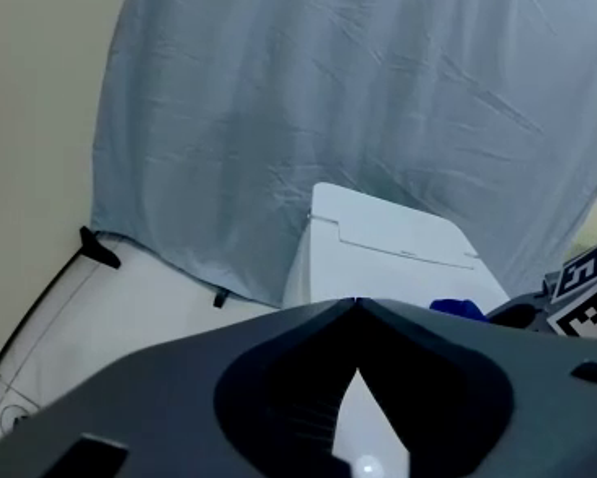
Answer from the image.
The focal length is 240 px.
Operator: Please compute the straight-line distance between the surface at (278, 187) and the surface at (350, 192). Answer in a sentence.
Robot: The segment joining the surface at (278, 187) and the surface at (350, 192) has a length of 0.214 m.
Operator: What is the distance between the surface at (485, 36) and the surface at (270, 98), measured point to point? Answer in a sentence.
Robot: The 3D distance between the surface at (485, 36) and the surface at (270, 98) comes to 0.571 m.
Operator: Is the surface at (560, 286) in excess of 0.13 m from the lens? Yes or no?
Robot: Yes
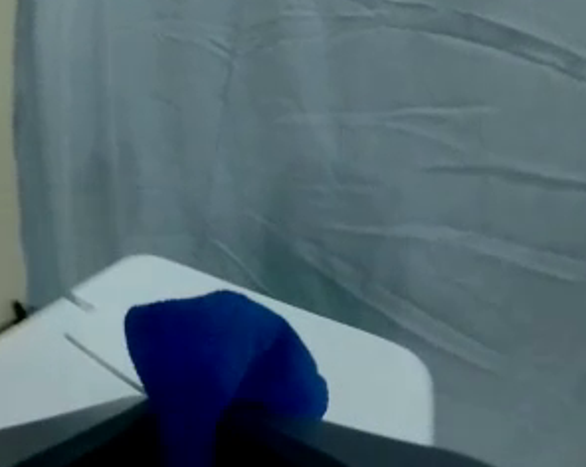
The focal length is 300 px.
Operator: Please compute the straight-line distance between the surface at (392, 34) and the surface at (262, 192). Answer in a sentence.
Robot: The segment joining the surface at (392, 34) and the surface at (262, 192) has a length of 0.258 m.
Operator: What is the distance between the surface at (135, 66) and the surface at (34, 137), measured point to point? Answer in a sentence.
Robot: The 3D distance between the surface at (135, 66) and the surface at (34, 137) comes to 0.455 m.
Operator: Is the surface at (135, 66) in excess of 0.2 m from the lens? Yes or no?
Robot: Yes
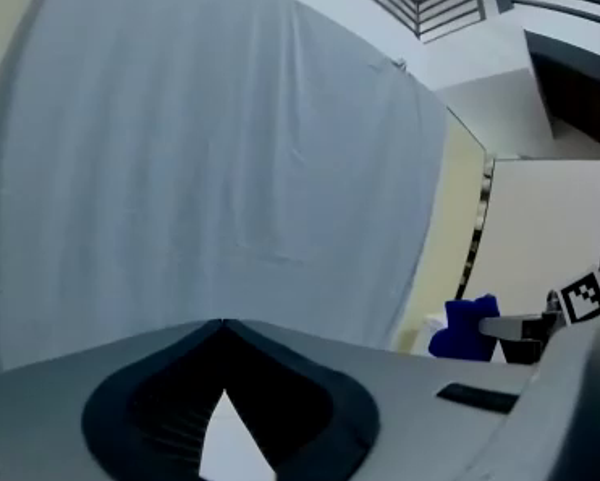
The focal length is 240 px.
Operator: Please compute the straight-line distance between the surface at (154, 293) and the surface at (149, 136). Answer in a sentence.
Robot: The segment joining the surface at (154, 293) and the surface at (149, 136) has a length of 0.481 m.
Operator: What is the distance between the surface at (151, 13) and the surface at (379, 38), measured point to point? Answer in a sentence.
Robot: The 3D distance between the surface at (151, 13) and the surface at (379, 38) comes to 2.228 m.
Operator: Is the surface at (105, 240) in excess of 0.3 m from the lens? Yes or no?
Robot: Yes
